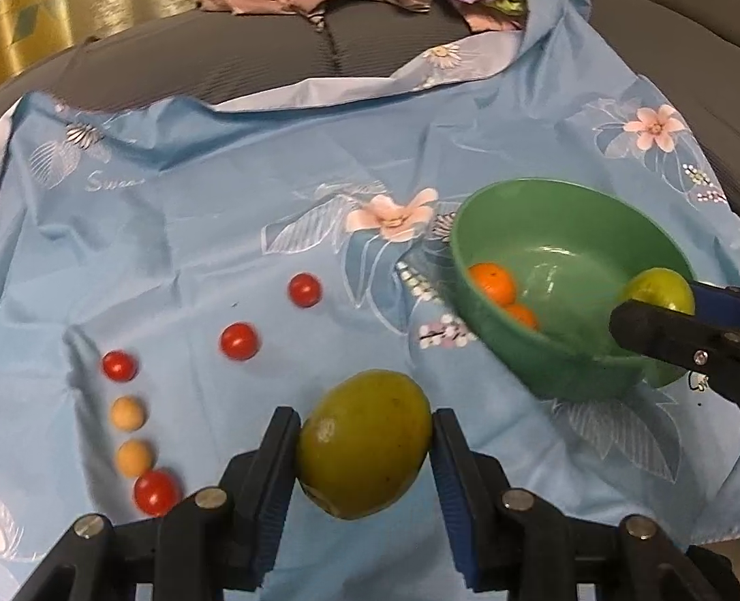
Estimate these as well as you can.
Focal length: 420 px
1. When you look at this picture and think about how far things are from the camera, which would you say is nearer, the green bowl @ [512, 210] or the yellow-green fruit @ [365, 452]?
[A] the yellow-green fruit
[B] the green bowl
A
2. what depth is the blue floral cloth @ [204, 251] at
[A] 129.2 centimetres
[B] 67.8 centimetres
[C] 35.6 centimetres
C
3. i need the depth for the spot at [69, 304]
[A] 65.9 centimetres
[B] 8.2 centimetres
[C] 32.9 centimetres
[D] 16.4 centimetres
C
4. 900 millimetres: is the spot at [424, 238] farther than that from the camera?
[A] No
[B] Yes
A
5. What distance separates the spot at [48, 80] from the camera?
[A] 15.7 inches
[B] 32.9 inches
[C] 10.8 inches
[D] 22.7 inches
A
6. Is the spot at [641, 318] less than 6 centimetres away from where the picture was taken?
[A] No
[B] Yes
A
